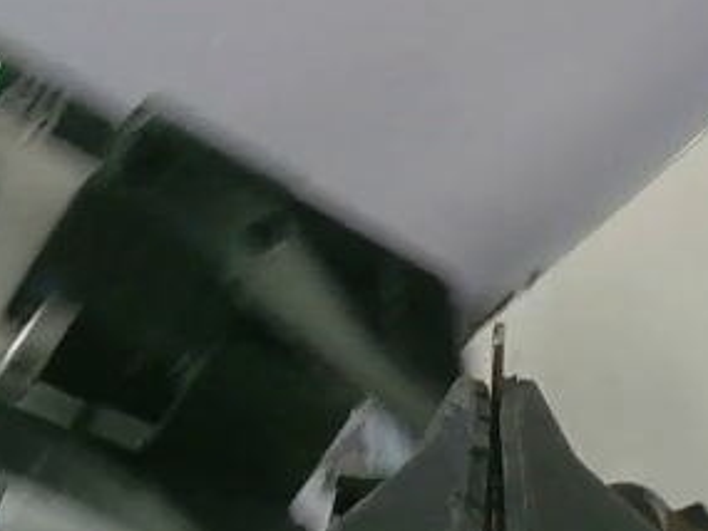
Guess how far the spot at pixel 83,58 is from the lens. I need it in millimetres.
739
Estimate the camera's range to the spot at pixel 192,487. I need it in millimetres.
273
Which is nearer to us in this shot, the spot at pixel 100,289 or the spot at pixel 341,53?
spot at pixel 100,289
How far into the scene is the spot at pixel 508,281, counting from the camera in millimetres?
912
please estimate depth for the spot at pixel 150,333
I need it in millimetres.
276
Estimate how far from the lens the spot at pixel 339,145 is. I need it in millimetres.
806
